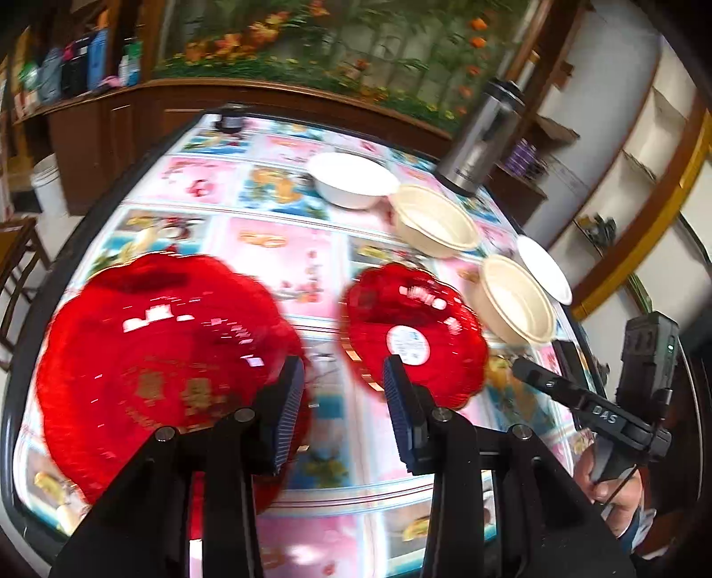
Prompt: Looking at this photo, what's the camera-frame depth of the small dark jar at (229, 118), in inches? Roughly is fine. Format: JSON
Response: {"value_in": 17}

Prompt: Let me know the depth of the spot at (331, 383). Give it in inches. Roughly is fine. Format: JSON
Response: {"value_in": 8}

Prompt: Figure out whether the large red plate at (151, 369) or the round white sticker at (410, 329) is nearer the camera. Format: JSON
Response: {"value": "large red plate"}

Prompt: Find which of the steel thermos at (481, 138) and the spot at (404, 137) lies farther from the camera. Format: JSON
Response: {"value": "spot at (404, 137)"}

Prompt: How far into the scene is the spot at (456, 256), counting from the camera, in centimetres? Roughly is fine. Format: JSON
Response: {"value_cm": 40}

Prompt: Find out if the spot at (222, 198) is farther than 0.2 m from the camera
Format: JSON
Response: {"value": true}

